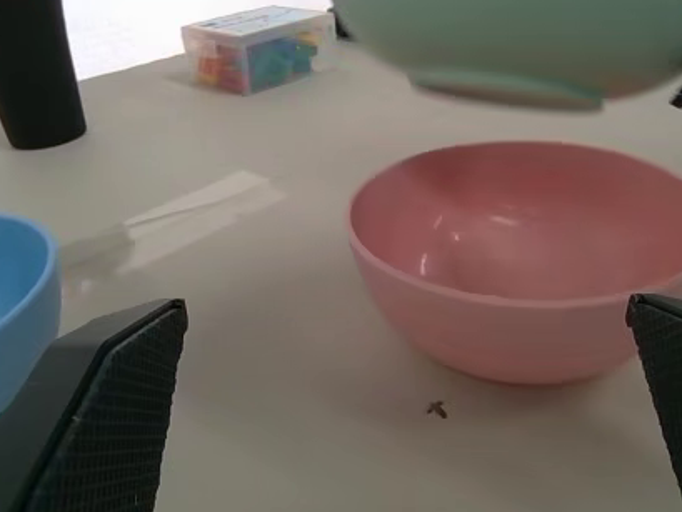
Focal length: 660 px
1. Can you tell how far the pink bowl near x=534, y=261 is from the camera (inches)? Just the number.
11.8
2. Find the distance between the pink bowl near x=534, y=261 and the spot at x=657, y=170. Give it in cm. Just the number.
6.6
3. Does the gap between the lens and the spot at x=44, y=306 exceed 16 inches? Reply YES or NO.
NO
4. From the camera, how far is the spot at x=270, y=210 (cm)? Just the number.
39.9
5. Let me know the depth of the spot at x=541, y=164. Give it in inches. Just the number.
11.7
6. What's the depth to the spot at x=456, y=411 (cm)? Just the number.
23.3
